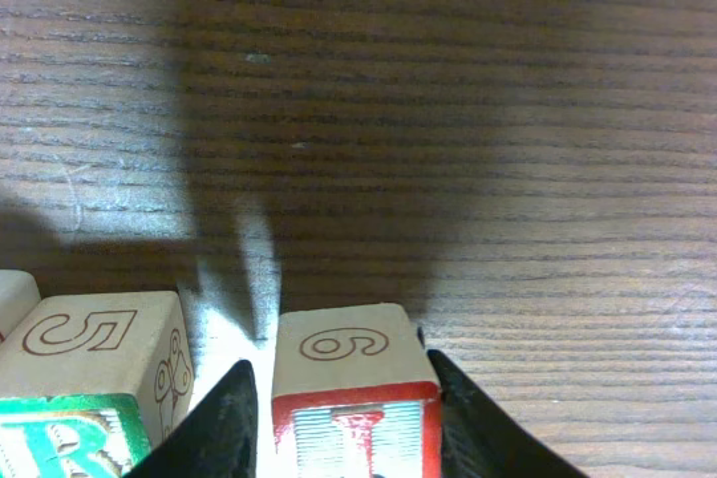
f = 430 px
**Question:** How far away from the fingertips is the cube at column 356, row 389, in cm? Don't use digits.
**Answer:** two centimetres

